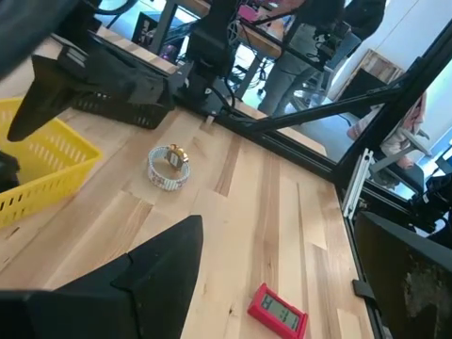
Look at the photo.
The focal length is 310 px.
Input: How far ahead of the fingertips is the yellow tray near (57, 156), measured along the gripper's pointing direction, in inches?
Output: 8.5 inches
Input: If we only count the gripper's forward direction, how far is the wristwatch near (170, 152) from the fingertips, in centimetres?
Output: 32.0 centimetres
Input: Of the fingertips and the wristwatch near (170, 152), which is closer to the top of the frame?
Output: the wristwatch near (170, 152)
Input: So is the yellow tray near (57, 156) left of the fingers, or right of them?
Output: left
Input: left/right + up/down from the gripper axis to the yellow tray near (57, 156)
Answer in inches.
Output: left 8.8 inches and down 1.6 inches
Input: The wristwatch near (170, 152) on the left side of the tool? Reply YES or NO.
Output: YES
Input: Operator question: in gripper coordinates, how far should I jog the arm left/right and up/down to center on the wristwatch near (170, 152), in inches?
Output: left 5.2 inches and down 2.6 inches
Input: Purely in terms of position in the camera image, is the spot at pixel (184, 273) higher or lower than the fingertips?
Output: lower
